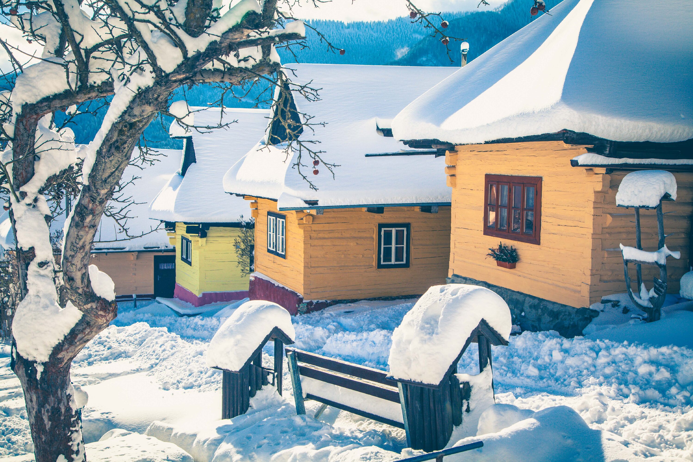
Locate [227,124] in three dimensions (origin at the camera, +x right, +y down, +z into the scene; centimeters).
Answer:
(-106, -95, 461)

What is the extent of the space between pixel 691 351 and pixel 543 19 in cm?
636

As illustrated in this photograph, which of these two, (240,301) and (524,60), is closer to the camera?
(524,60)

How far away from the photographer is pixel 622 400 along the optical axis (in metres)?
4.91

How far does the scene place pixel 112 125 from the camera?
14.0 ft

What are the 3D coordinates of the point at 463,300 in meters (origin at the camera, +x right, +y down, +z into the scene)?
(0.89, 0.52, 3.90)

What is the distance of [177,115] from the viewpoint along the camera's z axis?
6.43 m

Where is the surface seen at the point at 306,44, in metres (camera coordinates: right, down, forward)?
(-0.44, -2.03, 5.60)

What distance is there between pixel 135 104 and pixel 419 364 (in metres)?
3.08

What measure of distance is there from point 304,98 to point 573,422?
1060cm

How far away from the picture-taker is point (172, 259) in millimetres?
21000

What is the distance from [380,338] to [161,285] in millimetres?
15221

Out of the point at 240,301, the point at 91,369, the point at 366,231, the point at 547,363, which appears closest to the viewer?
the point at 547,363

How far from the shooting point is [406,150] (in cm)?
1124

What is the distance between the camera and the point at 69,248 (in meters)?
4.39

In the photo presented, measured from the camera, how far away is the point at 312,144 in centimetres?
1126

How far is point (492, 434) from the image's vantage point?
3525 millimetres

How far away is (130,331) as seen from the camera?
12.1 metres

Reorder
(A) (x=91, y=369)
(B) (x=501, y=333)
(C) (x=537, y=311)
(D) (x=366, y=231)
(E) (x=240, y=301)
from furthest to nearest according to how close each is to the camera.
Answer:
1. (E) (x=240, y=301)
2. (D) (x=366, y=231)
3. (A) (x=91, y=369)
4. (C) (x=537, y=311)
5. (B) (x=501, y=333)

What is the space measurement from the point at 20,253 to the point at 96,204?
0.94 meters

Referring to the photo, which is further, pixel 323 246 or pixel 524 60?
pixel 323 246

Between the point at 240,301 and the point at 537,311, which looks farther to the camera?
the point at 240,301

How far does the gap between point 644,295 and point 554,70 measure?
311 cm
